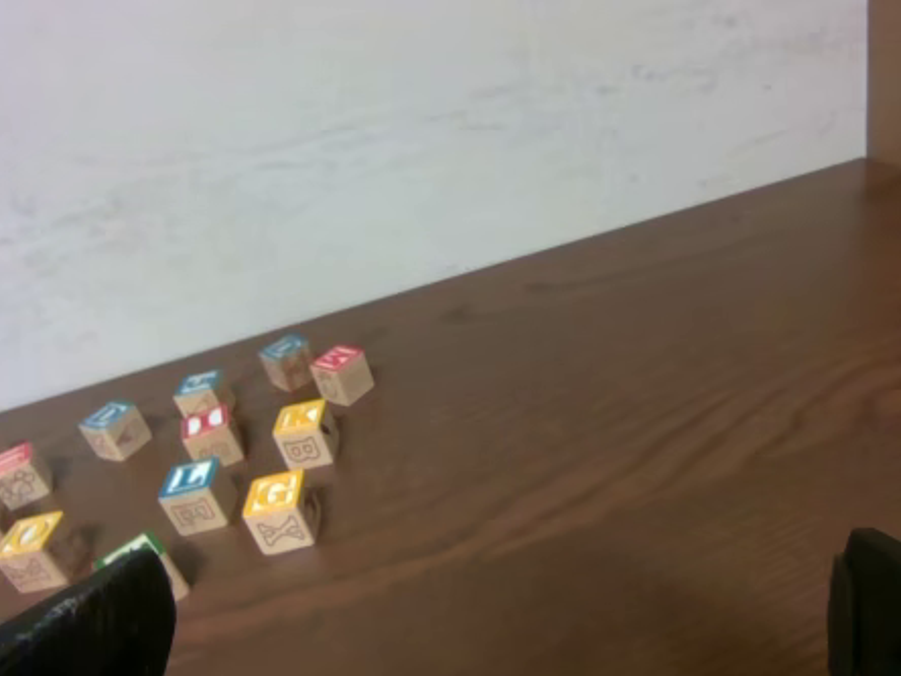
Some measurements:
**Could you estimate how far the cube at (x=303, y=425) is from the camera (centimeters)? Number only.**
40.4

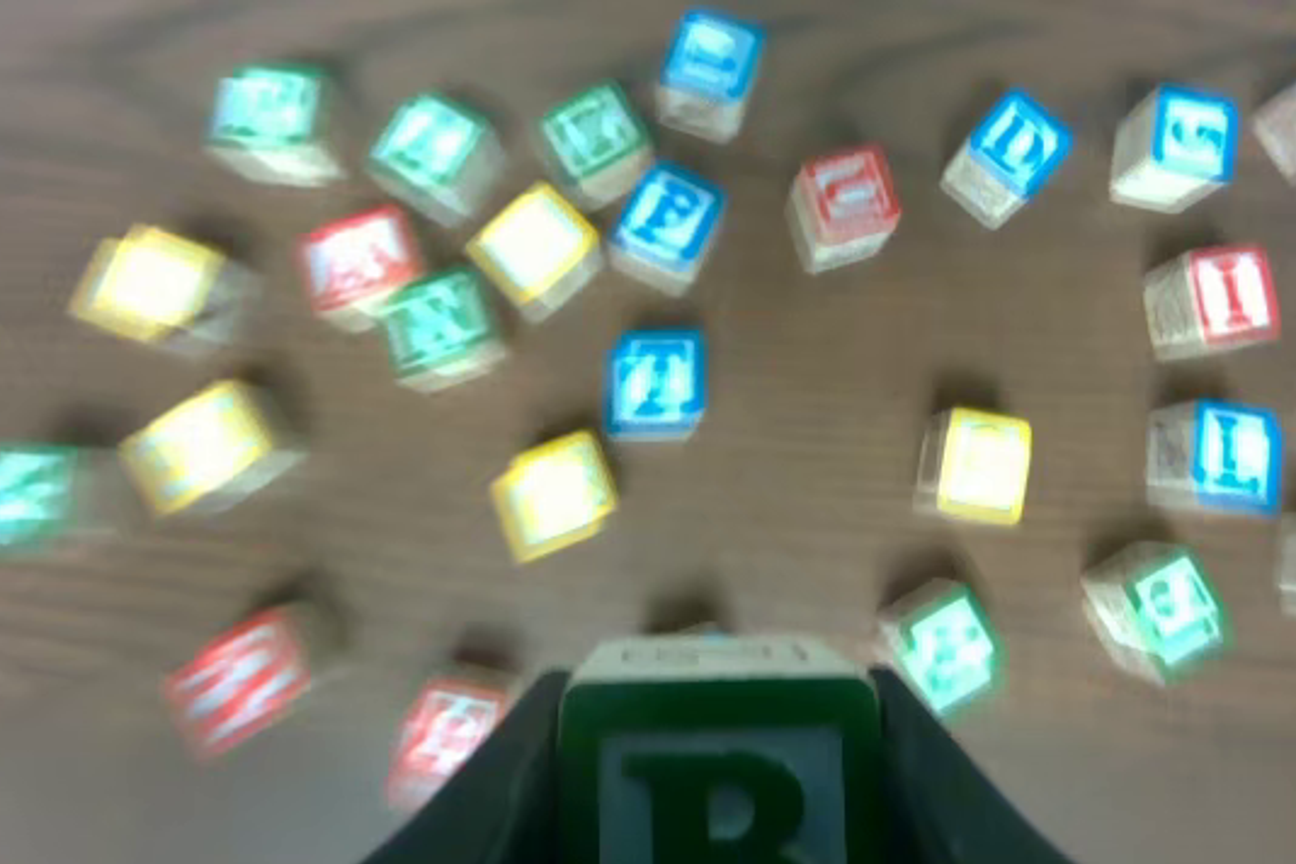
**Could you estimate how far the blue cube at (x=658, y=391) is from the camera (centimeters)? Number only.**
28.0

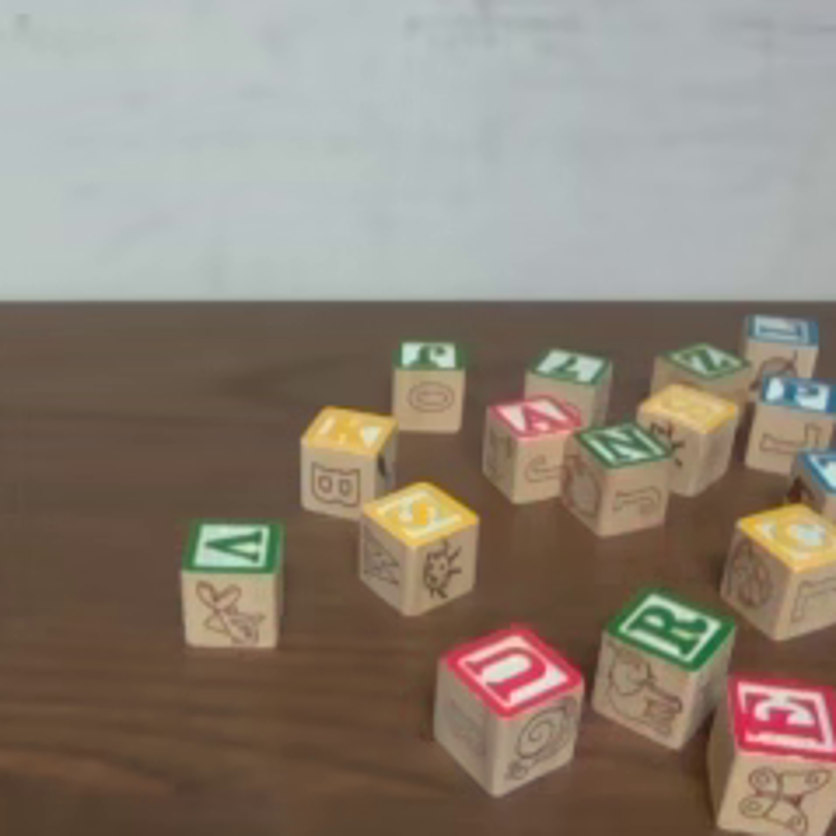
**Could you estimate how far the cube at (x=508, y=683) is from the camera (centimeters)? Number only.**
31.2

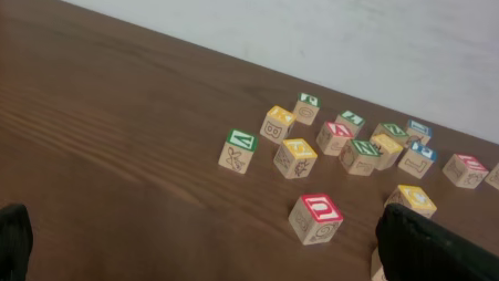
**Could you estimate how far the cube at (x=315, y=218) is from the camera (centimeters)? Number only.**
29.9

